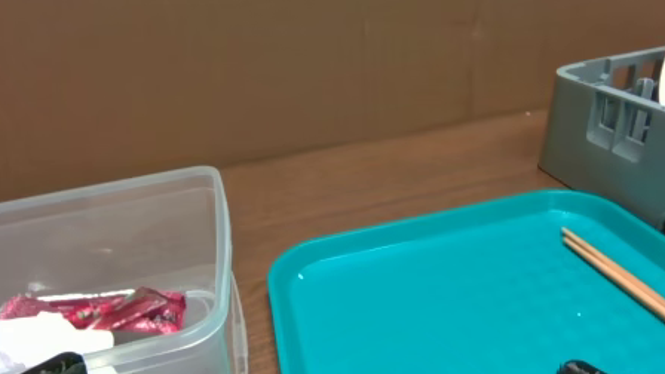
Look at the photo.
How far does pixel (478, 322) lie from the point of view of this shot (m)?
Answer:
About 0.328m.
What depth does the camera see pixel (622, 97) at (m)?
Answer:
About 0.418m.
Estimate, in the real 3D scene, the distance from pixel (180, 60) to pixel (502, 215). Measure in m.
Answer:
About 0.379m.
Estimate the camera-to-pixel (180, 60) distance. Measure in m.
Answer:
About 0.542m.
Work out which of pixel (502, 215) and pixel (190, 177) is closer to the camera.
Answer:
Pixel (190, 177).
